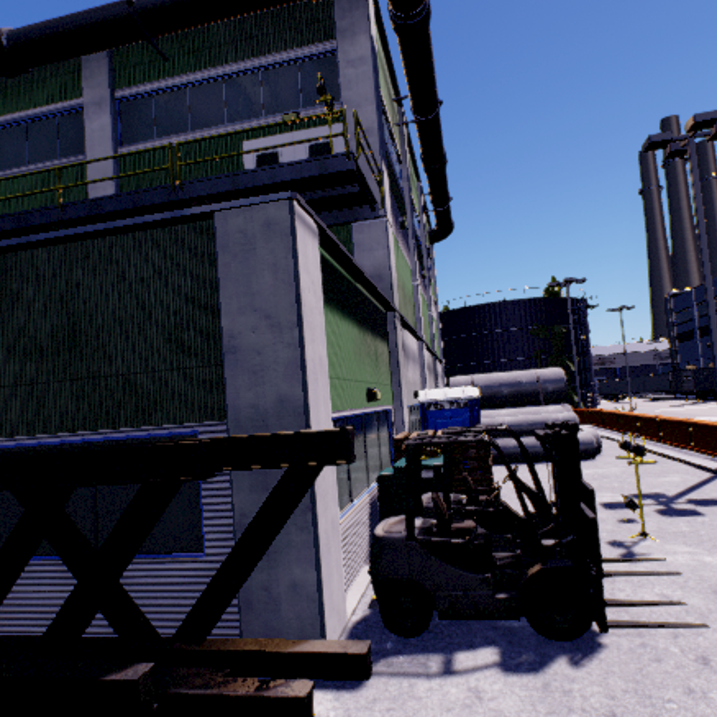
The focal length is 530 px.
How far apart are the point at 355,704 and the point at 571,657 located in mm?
2255

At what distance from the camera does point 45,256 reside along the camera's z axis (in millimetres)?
6836

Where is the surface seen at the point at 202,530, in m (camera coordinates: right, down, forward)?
(-1.85, 2.05, 6.18)

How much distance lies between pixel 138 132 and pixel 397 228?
8.65 meters

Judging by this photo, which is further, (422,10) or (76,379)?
(422,10)

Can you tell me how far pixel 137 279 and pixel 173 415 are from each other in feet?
5.77

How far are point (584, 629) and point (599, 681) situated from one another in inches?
32.5

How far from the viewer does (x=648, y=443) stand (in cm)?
2153

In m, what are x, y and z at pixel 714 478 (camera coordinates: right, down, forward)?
(9.47, 3.21, 13.90)

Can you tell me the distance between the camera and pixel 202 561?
609 centimetres

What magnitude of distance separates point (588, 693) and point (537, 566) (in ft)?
4.52

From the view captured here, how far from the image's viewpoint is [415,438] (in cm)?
699

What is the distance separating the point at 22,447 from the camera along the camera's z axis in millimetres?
6829

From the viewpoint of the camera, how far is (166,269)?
6.45 meters

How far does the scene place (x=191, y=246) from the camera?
6399 mm

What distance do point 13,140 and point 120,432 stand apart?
15.6 metres

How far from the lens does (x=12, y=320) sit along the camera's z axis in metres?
6.87

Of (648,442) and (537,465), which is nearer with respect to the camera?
(537,465)

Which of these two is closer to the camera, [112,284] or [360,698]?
[360,698]

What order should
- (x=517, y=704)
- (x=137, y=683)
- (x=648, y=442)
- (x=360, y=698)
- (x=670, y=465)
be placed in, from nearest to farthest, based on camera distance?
(x=137, y=683), (x=517, y=704), (x=360, y=698), (x=670, y=465), (x=648, y=442)

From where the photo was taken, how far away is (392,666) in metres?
5.31

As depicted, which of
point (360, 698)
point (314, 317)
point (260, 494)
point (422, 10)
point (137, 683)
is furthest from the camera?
point (422, 10)

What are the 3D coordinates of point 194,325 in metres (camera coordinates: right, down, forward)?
(-1.97, -0.38, 6.32)
